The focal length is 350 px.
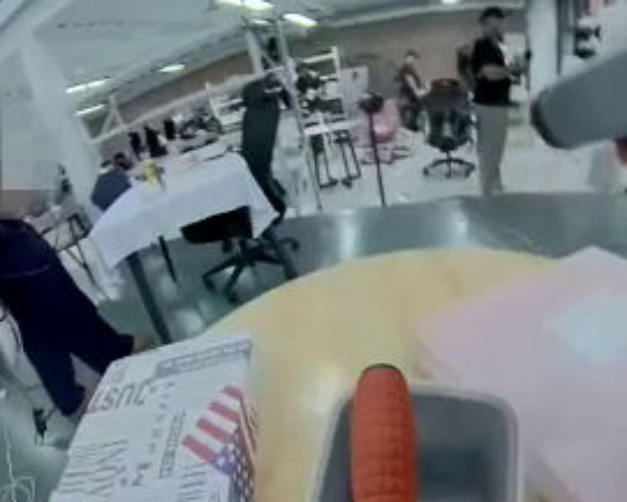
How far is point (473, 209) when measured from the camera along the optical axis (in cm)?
248.7

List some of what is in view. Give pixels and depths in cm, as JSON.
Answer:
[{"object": "container", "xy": [468, 456], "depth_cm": 14.8}, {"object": "screwdriver", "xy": [382, 447], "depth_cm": 10.0}]

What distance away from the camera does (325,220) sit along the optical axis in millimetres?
2834

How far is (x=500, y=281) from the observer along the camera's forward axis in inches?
14.41

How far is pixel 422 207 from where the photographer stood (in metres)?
2.69

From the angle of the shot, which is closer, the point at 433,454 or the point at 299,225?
the point at 433,454

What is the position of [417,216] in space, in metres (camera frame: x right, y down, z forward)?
(0.749, -0.276, 2.539)

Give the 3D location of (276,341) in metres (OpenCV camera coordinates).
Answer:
(-0.042, 0.095, 0.370)

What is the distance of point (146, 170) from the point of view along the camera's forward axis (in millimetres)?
1426

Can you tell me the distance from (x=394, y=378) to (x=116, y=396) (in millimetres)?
300

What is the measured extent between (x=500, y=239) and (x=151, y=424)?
2150mm

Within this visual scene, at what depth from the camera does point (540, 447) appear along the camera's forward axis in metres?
0.14

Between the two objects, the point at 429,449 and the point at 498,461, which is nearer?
the point at 498,461

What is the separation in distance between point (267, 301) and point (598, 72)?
1.354ft

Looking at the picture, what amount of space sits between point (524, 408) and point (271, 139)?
195.9cm

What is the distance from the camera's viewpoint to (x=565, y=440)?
141 mm

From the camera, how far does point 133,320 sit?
2249 mm

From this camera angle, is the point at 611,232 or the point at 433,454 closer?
the point at 433,454
